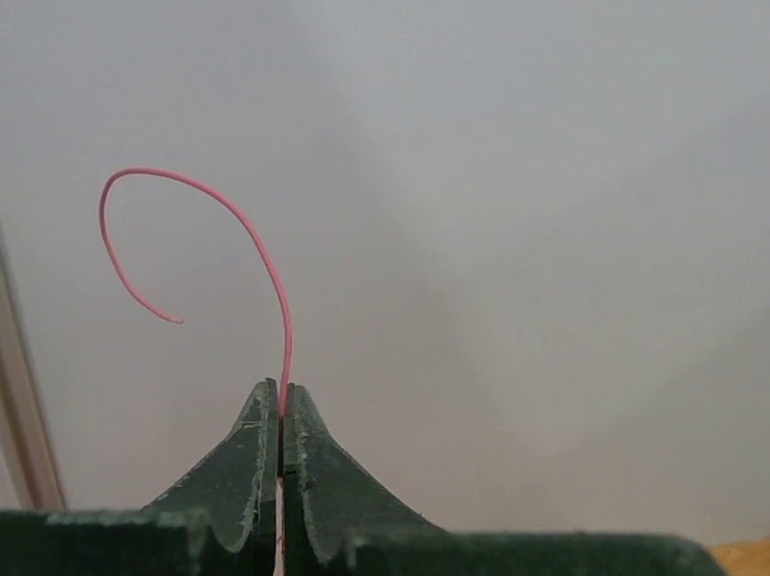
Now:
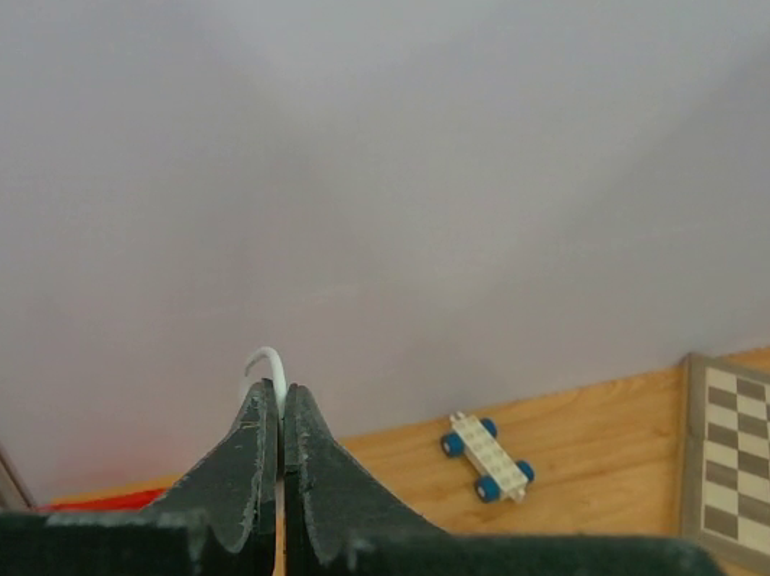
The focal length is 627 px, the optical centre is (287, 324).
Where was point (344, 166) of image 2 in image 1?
[470, 317]
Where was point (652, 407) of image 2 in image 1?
out of view
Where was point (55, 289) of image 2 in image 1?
[177, 412]
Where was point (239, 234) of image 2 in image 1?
[361, 373]
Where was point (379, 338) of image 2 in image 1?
[476, 485]
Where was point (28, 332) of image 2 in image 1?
[140, 452]
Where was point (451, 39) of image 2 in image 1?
[585, 210]
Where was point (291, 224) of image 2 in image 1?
[411, 367]
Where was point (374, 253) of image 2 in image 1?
[486, 401]
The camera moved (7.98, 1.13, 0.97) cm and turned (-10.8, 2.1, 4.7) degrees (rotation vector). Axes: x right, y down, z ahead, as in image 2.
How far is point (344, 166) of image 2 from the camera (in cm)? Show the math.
Same point in image 1: (470, 317)
Lens distortion: small
Without the rotation = (470, 317) rotated by (10.8, -2.1, -4.7) degrees = (443, 184)
Shift in x = 443 - 344 = 99 px
Pixels from centre = 443 - 287 = 156 px
Depth = (focal length * move right - pixels from centre * move ahead) / shift = (627 * 7.98 - 156 * 0.97) / 99 = (5003.46 - 151.32) / 99 = 4852.14 / 99 = 49.0 cm
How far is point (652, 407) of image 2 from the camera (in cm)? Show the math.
Same point in image 1: out of view, so can't triangulate
Depth by eye ~ 75.8 cm
